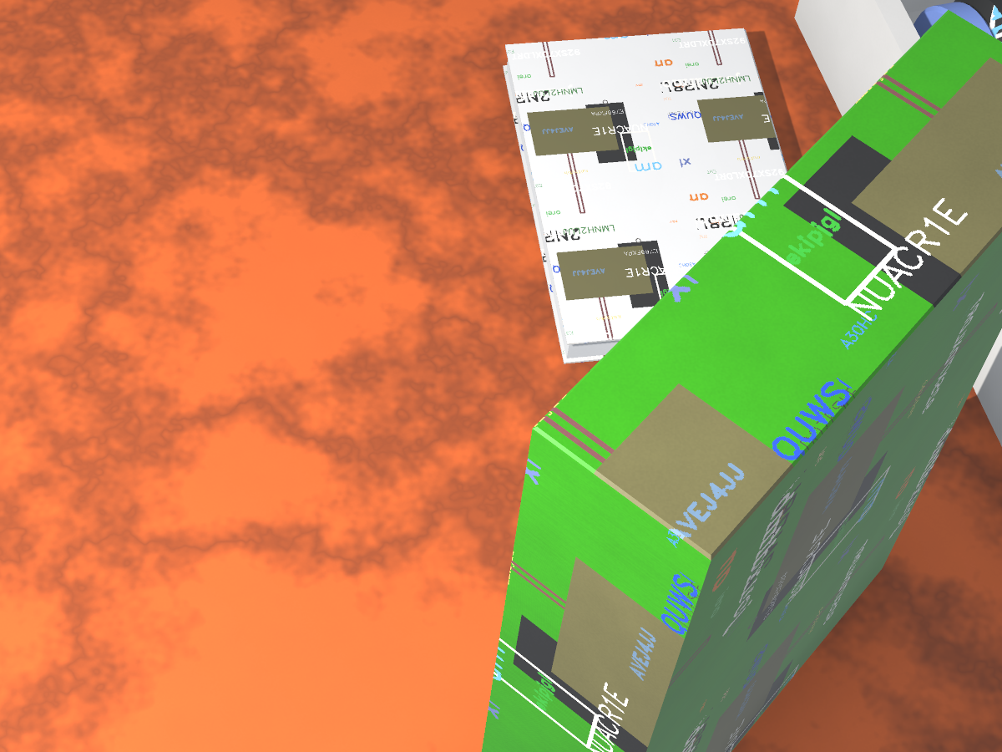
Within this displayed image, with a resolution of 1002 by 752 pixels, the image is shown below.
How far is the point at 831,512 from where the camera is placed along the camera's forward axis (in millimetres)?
596

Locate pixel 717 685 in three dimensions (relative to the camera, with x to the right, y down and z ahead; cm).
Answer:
(6.8, 9.7, 61.9)

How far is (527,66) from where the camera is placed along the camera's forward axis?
92.5cm

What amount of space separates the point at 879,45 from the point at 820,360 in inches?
16.12

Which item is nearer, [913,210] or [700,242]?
[913,210]

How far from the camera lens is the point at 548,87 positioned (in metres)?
0.919

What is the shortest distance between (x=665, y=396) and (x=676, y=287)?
0.115ft

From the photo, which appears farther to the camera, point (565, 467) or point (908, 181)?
point (908, 181)

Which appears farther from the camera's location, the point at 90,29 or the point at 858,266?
the point at 90,29

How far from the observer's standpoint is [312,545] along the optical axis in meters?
0.797

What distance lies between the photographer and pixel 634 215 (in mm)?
881

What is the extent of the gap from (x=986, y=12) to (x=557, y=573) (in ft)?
1.459

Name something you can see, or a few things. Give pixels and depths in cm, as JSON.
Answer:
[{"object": "book", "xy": [635, 166], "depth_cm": 89.7}]

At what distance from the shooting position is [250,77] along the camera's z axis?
930 mm

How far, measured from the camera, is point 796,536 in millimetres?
568

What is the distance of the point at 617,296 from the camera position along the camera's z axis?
2.809 feet

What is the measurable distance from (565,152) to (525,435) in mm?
144

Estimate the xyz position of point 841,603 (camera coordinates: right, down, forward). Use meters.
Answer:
(0.132, 0.088, 0.764)
